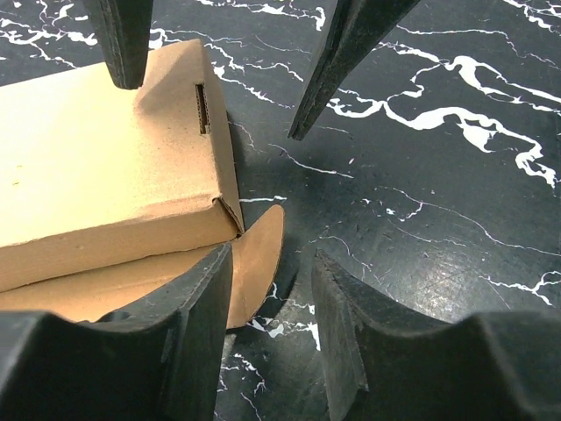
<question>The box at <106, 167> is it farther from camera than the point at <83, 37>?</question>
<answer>No</answer>
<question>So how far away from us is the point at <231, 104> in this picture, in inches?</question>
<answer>8.6 in</answer>
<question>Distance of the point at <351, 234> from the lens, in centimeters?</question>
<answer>17.9 cm</answer>
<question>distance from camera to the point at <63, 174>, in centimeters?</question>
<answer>14.8 cm</answer>
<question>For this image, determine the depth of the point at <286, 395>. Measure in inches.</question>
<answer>6.1 in</answer>
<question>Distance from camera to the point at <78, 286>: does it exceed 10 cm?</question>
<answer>Yes</answer>
